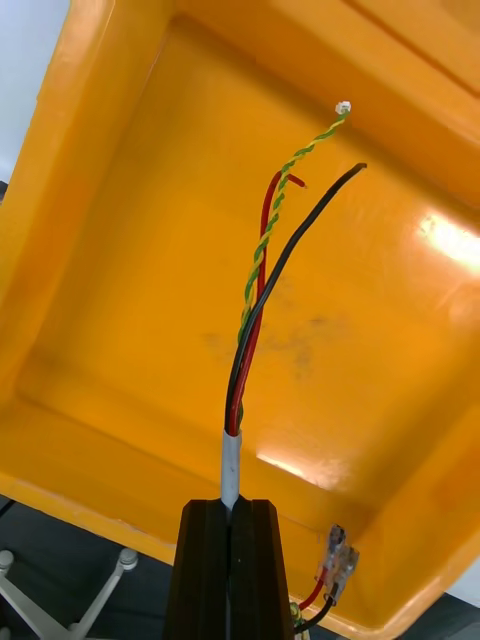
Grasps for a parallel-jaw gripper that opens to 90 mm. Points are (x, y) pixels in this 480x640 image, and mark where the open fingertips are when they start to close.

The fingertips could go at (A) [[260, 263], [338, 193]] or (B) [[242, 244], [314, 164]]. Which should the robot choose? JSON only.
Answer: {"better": "A", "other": "slips"}

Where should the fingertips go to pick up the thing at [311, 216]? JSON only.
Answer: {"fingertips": [[309, 180], [338, 217]]}

